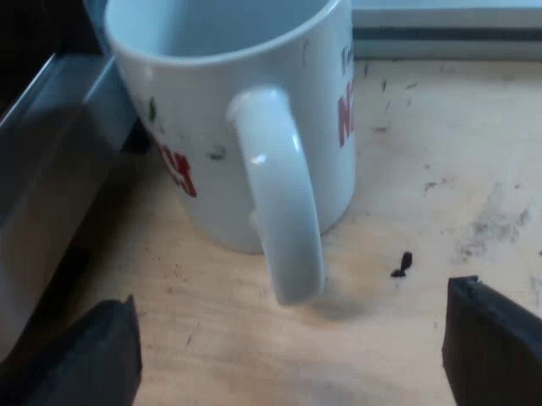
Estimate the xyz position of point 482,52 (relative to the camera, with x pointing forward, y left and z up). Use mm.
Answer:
(275, -107, 84)

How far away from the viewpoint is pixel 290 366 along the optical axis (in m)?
0.187

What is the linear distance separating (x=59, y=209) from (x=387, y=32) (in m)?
0.188

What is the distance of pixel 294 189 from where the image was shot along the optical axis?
14.1cm

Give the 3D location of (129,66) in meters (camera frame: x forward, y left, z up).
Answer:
(0.162, 0.046, 0.045)

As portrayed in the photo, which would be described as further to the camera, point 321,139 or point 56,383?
point 321,139

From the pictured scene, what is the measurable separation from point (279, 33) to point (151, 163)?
0.313 ft

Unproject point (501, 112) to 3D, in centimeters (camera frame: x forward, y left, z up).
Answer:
(25.3, -10.8, 4.8)

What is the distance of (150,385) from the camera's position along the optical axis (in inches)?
7.48

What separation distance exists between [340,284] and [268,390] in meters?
0.050

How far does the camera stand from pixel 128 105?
0.819ft

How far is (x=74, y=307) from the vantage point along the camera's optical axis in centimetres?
21.6

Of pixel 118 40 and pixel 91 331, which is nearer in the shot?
pixel 91 331

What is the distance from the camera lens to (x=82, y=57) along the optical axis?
0.770ft

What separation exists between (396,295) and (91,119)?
146 millimetres

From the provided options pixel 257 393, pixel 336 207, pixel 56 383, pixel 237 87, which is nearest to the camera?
pixel 56 383

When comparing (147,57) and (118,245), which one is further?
(118,245)

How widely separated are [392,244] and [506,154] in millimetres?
73

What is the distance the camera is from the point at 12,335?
186 millimetres

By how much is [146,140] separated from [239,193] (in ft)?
0.340

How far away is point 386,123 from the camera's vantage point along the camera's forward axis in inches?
10.23

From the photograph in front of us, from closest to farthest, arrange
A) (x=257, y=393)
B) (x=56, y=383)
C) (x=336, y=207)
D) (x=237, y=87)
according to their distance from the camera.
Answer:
(x=56, y=383) < (x=237, y=87) < (x=257, y=393) < (x=336, y=207)

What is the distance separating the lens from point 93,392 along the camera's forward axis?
0.085m
